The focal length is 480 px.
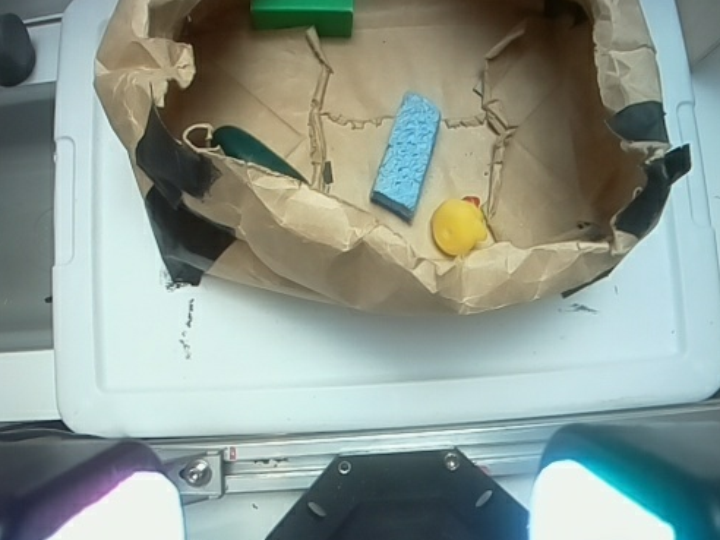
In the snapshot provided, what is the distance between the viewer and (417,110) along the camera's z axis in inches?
11.71

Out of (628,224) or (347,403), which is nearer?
(628,224)

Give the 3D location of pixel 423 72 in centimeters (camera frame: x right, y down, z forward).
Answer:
(4.1, -12.6, 31.4)

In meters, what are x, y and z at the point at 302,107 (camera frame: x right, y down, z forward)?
(-0.037, -0.103, 0.309)

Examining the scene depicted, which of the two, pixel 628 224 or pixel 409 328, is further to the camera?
pixel 409 328

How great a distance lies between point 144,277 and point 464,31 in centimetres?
26.0

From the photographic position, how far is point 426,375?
29.5 cm

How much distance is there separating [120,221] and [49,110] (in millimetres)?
107

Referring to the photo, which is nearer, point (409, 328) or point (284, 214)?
point (284, 214)

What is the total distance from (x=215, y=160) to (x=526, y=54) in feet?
0.725

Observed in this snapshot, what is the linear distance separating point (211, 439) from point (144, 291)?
0.103 m

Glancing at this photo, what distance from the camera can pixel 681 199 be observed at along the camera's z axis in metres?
0.317

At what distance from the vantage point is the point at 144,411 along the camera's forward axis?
0.944ft

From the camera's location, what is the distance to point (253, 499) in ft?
0.935

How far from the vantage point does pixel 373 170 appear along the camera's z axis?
305 mm

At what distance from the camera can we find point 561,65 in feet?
0.980

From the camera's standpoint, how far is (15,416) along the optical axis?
0.963ft

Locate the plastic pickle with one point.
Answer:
[259,157]
